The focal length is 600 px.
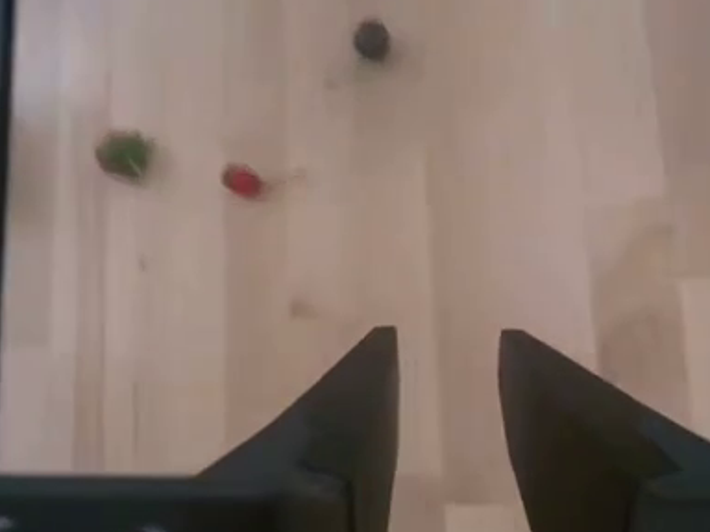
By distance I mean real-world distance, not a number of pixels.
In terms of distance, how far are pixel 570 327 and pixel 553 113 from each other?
0.130 metres

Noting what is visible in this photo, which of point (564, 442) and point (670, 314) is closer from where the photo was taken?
point (564, 442)

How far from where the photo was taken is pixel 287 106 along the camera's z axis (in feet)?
1.352

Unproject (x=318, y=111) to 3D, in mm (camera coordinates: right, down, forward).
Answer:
(-23, -103, 405)

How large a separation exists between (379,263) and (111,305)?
0.196 meters

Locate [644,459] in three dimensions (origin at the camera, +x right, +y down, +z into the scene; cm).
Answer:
(3.0, 2.0, 6.1)

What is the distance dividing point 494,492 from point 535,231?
15.5 centimetres

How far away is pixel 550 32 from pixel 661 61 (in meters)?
0.068

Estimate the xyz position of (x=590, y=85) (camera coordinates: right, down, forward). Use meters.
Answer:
(0.143, -0.109, 0.354)

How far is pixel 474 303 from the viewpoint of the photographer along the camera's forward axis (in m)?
0.358

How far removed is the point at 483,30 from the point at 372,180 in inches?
4.67

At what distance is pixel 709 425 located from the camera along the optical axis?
1.026 feet

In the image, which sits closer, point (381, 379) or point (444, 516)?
point (381, 379)

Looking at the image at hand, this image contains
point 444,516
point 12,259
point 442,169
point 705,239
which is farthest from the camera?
point 12,259

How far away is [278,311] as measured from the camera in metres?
0.395

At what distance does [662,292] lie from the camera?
328 millimetres

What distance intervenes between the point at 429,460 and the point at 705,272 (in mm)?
191

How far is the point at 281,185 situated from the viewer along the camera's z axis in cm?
40.5

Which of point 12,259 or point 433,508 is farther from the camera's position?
point 12,259

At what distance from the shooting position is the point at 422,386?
0.361 m

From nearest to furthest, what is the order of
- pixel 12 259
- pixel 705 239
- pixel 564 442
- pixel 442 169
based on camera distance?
pixel 564 442, pixel 705 239, pixel 442 169, pixel 12 259

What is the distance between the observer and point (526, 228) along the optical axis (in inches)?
13.98

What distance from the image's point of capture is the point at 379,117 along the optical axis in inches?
15.41
